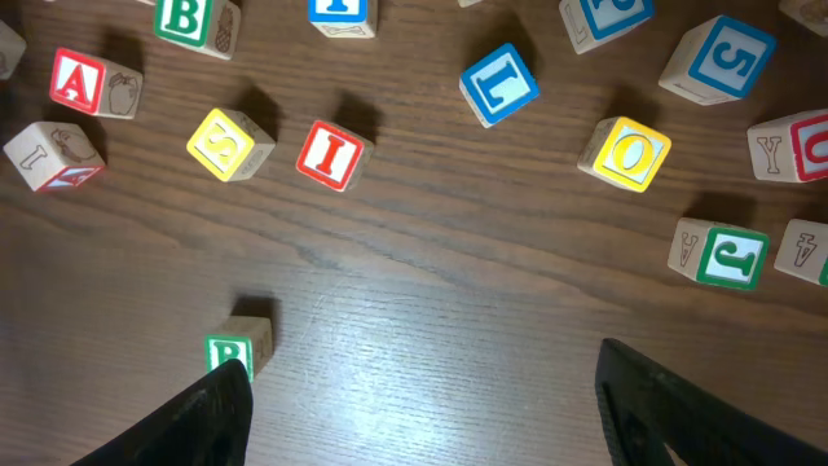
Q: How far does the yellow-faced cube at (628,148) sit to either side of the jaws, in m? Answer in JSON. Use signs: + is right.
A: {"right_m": 0.109}
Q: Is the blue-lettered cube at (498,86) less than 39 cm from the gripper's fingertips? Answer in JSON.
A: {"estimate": true}
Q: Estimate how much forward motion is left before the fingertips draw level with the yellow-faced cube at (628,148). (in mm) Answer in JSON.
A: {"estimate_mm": 137}
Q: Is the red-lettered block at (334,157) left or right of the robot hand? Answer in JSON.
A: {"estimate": "left"}
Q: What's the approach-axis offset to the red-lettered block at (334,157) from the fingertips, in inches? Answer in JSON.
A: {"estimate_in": 5.9}
